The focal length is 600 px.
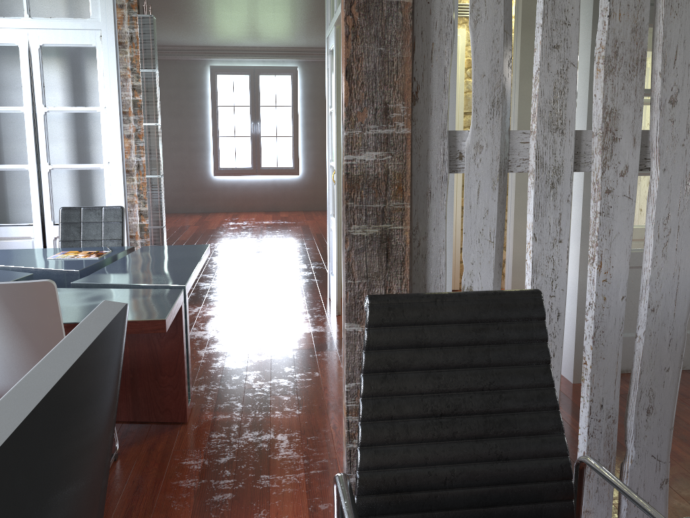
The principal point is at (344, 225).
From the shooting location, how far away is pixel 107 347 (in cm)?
52

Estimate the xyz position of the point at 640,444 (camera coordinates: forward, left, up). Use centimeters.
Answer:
(185, -92, -68)

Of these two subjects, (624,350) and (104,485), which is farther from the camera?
(624,350)

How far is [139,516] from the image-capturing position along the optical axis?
2.20m

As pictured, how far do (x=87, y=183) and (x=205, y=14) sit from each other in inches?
152

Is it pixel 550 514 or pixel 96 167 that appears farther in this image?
pixel 96 167

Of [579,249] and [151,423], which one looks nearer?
[151,423]

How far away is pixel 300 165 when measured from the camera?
11286 millimetres

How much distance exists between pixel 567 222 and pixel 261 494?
1.56m

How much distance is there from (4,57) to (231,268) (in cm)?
286

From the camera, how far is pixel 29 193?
489cm

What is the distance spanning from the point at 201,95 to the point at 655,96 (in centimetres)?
1004

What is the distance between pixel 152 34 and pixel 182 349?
2658 mm

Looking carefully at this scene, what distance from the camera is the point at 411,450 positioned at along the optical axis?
4.31ft

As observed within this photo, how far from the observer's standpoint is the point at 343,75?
155 centimetres

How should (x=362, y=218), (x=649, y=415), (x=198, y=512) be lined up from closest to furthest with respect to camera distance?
1. (x=362, y=218)
2. (x=649, y=415)
3. (x=198, y=512)

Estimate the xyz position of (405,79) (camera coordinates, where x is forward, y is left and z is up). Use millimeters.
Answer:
(1561, -158, 381)

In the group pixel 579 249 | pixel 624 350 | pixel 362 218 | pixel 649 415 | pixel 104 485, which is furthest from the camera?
pixel 624 350

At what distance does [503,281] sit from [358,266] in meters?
4.12

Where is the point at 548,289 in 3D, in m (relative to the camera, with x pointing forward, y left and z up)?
(1.74, -0.59, -0.19)

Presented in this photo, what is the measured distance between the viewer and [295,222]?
9.79m

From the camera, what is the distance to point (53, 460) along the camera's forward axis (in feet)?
1.27

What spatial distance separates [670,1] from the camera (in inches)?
65.3
